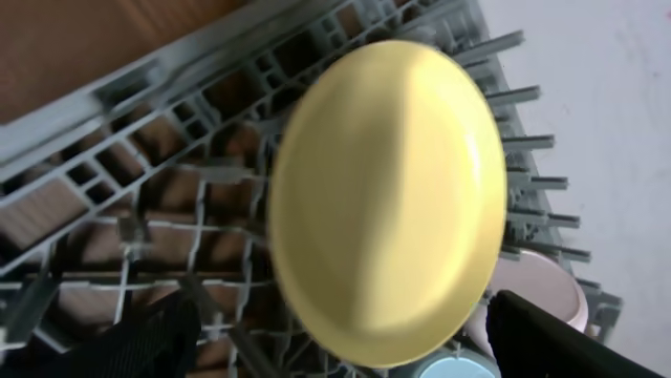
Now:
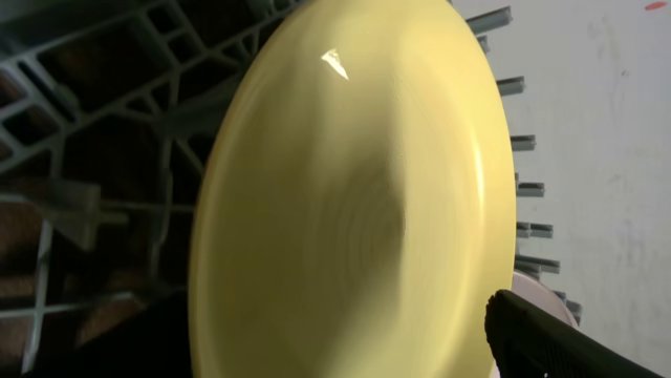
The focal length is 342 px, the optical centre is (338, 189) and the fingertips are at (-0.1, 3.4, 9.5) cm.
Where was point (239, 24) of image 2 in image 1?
[309, 61]
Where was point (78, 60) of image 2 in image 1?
[219, 92]
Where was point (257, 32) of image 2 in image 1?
[320, 65]
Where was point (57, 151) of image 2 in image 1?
[207, 144]
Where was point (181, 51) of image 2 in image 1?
[273, 82]
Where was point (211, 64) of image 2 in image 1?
[290, 88]
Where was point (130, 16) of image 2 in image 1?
[245, 64]
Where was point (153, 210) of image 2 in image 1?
[254, 179]
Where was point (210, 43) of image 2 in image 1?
[290, 75]
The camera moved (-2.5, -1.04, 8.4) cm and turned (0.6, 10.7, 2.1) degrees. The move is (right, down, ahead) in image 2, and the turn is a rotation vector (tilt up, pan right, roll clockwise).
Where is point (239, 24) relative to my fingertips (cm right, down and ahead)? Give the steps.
Match in image 1: (309, 61)
Lens distortion: small
With the camera's turn undone = (309, 61) rotated by (-0.6, -10.7, -2.1) degrees = (238, 63)
Shift in y = 63 - 24 = 39 px
Pixels from centre = 63 - 189 = -126 px
Depth = (focal length · move down - pixels from centre · move ahead) / shift = (342 · (-1.04) - (-126) · 8.4) / 39 = (-355.68 - (-1058.4)) / 39 = 702.72 / 39 = 18.0 cm
Right of the camera = (x - centre x) · depth / focal length = (239 - 338) · 18.0 / 342 = -5.2 cm
Down from the camera = (y - centre y) · depth / focal length = (24 - 189) · 18.0 / 342 = -8.7 cm
From the fingertips = (right, down, depth) - fingertips = (-5.2, -8.7, 18.0) - (-0.1, 3.4, 9.5) = (-5.1, -12.1, 8.5) cm
Between the fingers? no
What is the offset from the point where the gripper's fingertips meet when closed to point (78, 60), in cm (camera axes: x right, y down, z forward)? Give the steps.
Match in image 1: (219, 92)
Lens distortion: small
With the camera's turn undone = (219, 92) rotated by (-0.6, -10.7, -2.1) degrees = (138, 93)
Shift in x = 138 - 78 = 60 px
Pixels from centre = 138 - 338 = -200 px
Depth = (focal length · move right - pixels from centre · move ahead) / shift = (342 · (-2.5) - (-200) · 8.4) / 60 = (-855 - (-1680)) / 60 = 825 / 60 = 13.8 cm
Right of the camera ≈ -10.7 cm
Down from the camera ≈ -5.3 cm
From the fingertips = (right, down, depth) - fingertips = (-10.7, -5.3, 13.8) - (-0.1, 3.4, 9.5) = (-10.6, -8.7, 4.3) cm
Between the fingers? no
